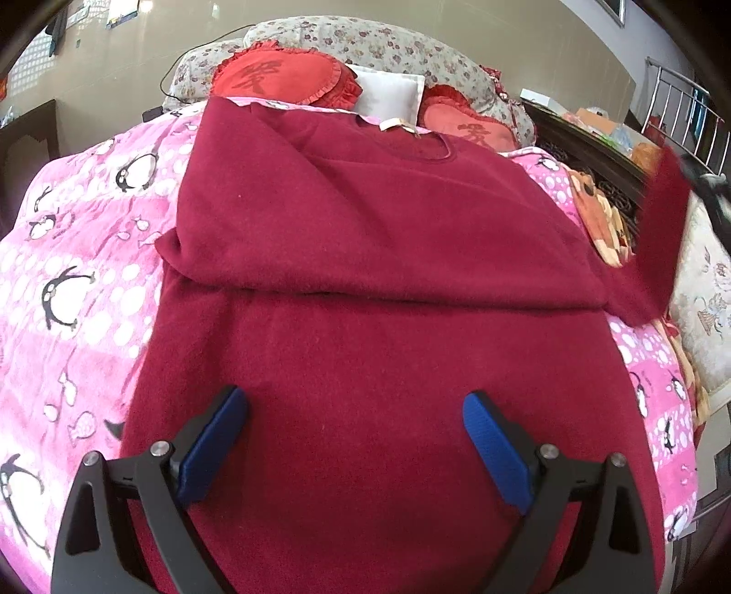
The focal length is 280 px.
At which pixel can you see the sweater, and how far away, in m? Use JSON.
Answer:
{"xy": [365, 320], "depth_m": 0.137}

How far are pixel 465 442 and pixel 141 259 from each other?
0.708 ft

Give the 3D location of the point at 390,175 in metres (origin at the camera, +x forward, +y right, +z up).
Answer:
(0.198, 0.029, 0.107)

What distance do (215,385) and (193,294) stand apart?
0.053 metres

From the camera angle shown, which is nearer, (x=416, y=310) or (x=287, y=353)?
(x=287, y=353)

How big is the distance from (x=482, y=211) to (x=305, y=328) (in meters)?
0.168

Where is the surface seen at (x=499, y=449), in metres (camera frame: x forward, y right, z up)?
(0.078, 0.050, -0.047)

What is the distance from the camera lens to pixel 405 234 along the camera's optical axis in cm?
17.3

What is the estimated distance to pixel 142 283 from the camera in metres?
0.137

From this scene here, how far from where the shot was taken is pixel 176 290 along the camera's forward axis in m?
0.128

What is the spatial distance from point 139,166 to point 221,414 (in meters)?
0.252

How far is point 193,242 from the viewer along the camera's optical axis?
133 mm

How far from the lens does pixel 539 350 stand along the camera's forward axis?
144mm

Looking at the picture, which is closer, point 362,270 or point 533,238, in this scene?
point 362,270

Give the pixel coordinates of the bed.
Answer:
(82, 283)

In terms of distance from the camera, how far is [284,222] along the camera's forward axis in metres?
0.149

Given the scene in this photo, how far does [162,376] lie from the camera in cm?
9.8

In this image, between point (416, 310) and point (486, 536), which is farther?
point (416, 310)

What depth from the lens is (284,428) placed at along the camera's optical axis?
0.101 metres
